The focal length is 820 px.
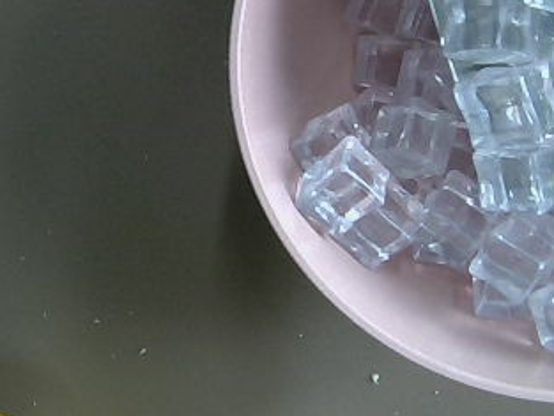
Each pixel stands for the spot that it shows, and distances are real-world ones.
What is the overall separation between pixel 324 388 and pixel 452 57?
6.47 inches

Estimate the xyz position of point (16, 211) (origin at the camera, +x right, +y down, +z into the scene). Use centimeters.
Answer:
(-11.5, 0.2, 35.8)

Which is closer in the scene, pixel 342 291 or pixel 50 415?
pixel 342 291

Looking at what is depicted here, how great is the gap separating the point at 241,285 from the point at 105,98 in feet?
0.330

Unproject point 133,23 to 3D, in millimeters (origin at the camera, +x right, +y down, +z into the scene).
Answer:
(-62, -80, 346)

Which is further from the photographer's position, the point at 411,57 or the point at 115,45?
the point at 115,45

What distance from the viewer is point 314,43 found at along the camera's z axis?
309mm

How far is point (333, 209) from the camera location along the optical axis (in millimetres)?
279

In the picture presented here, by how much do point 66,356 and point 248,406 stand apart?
8.3 centimetres

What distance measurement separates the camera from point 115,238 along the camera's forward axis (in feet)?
1.170

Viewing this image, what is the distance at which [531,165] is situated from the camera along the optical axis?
257mm

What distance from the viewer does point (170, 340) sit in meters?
0.360

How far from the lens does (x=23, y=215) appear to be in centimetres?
35.8

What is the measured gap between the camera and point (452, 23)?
254mm

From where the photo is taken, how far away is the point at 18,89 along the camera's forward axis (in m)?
0.352

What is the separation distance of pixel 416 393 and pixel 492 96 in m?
0.151

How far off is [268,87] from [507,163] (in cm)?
8.1

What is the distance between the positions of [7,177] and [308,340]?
149mm

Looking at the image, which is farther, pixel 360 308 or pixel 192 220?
pixel 192 220

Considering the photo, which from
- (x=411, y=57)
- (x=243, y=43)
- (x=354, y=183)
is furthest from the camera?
(x=411, y=57)

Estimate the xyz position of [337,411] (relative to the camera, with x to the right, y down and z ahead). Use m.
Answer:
(0.025, 0.086, 0.359)

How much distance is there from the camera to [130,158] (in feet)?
1.156

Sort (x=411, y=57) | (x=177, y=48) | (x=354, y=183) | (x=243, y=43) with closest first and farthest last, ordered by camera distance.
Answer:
(x=243, y=43) → (x=354, y=183) → (x=411, y=57) → (x=177, y=48)
